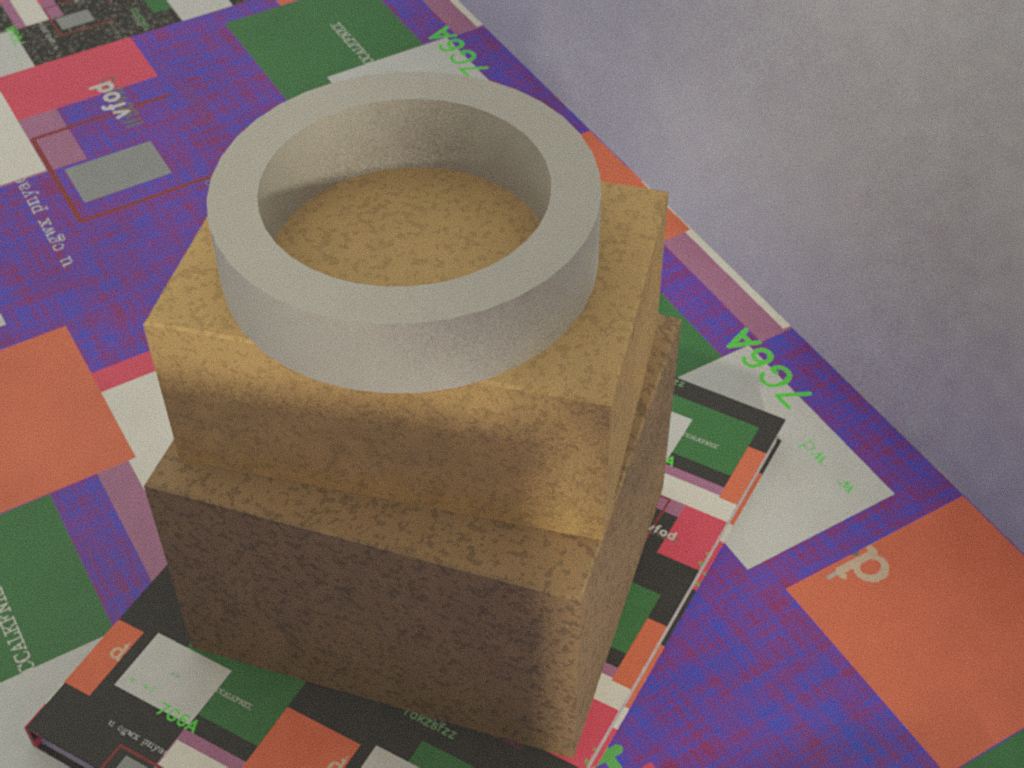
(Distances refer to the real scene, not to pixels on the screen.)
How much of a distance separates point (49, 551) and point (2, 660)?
4.5cm

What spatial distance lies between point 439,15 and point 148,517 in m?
0.338

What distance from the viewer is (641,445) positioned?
43.5 centimetres

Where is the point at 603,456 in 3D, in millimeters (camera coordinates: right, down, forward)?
(23, 19, 374)

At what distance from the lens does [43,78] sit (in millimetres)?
716

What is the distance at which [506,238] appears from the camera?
0.401 m

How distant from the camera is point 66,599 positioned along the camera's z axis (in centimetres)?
50.6

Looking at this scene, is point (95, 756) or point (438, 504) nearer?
point (438, 504)

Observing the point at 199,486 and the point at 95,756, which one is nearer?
the point at 199,486

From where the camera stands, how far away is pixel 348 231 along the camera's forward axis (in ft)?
1.324

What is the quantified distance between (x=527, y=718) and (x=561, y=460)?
101 millimetres

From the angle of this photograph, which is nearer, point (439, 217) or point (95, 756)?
point (439, 217)

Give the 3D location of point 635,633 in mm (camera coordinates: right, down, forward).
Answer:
(40, 82, 480)

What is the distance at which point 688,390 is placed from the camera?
1.817ft

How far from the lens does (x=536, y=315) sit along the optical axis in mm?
360

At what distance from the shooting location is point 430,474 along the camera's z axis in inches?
15.61

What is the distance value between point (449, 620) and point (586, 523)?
51 mm

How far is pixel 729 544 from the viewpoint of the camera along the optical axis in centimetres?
52.0

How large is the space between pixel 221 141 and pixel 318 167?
289mm

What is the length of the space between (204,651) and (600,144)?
12.41 inches

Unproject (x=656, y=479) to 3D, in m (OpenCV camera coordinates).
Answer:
(0.049, 0.032, 0.494)
